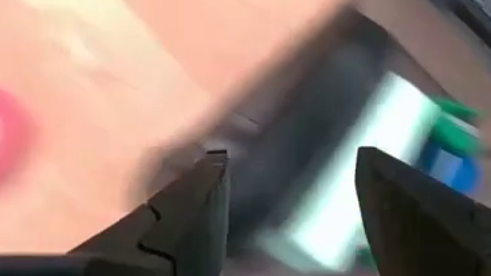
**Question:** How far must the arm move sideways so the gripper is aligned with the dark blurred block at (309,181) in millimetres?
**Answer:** right 17 millimetres

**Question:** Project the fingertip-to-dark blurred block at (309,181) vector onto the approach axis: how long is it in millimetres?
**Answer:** 79 millimetres

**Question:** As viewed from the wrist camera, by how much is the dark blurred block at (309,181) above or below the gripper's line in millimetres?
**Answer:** down 55 millimetres

